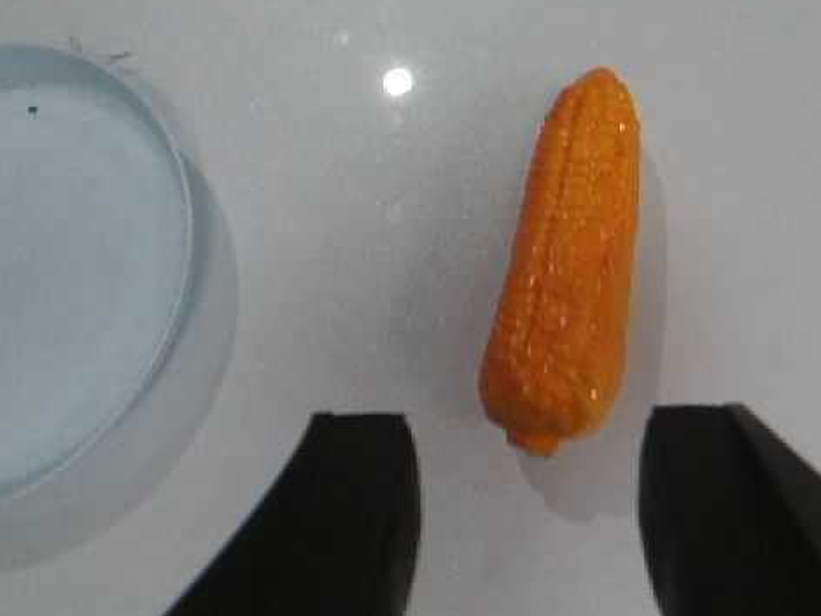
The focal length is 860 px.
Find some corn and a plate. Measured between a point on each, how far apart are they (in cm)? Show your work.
Corn: at (554, 364), depth ~ 26.5 cm
Plate: at (74, 221), depth ~ 34.0 cm
Offset in the image plane ~ 19.0 cm
Depth offset = 34.0 - 26.5 = 7.5 cm
Distance = sqrt(offset in the image plane**2 + depth offset**2) = sqrt(19.0**2 + 7.5**2) = 20.4 cm
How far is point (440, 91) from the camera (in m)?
0.343
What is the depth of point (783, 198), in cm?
31.6
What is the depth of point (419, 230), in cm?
32.7
